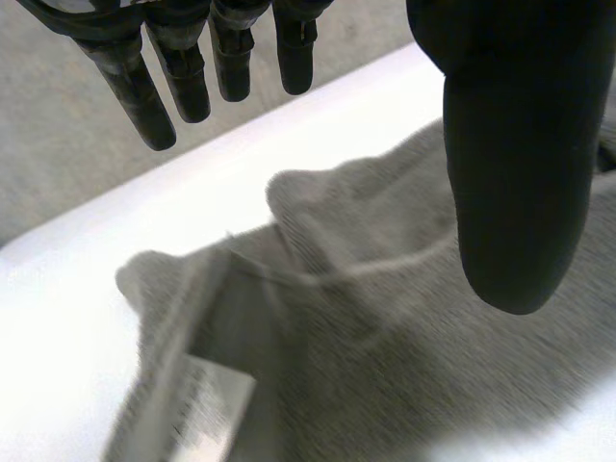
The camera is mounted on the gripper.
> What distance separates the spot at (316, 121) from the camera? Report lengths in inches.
24.6 in or so.
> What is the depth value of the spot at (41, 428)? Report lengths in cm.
Roughly 32.3 cm.
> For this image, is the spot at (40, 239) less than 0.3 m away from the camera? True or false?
false
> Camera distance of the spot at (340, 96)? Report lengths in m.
It's about 0.679 m away.
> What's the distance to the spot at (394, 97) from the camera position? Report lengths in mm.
Depth: 621 mm.
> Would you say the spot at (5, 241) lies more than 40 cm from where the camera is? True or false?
true
